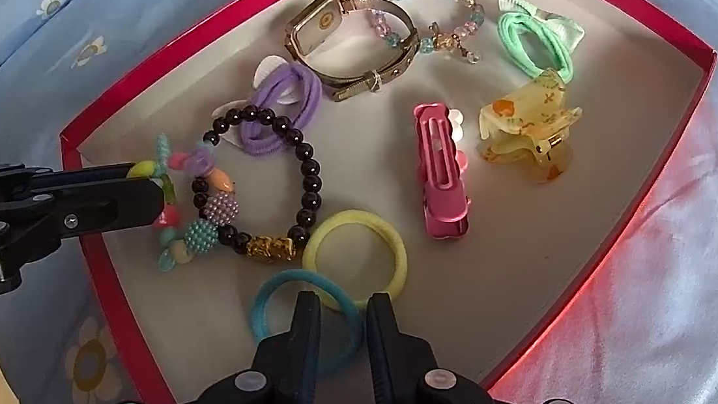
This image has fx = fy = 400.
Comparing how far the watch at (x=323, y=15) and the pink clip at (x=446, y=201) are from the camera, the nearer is the pink clip.
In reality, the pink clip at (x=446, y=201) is 17 mm wide.
